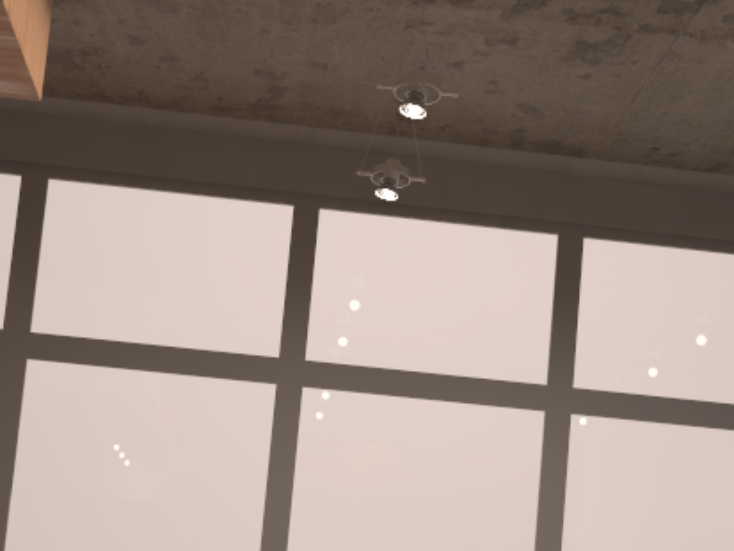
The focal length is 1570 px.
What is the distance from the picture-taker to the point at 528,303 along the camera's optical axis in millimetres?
5998

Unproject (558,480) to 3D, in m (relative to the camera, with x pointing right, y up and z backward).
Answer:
(0.72, -0.77, -5.84)

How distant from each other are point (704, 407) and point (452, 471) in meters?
1.00

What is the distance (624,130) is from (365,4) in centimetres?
132

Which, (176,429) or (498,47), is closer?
(498,47)

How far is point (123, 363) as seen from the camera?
5819 mm

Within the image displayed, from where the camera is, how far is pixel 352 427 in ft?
19.1

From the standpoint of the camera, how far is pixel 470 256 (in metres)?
6.02

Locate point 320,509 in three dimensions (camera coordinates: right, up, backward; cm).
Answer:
(-17, -87, -576)

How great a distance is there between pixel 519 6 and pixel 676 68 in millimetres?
665

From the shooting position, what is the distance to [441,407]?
5878mm

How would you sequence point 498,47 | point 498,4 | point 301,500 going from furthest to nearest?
point 301,500 → point 498,47 → point 498,4

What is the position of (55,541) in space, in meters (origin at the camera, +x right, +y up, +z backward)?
(-1.13, -0.97, -5.66)

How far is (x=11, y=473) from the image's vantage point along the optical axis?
18.7ft

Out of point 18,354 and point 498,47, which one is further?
point 18,354

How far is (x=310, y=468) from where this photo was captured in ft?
19.0

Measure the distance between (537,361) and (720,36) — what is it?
154 centimetres

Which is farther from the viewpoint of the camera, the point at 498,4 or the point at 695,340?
the point at 695,340

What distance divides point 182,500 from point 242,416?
0.38m

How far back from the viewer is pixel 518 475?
584 centimetres

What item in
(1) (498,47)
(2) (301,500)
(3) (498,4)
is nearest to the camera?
(3) (498,4)

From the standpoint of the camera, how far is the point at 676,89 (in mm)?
5372

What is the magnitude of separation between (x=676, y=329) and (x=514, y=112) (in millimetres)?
1064
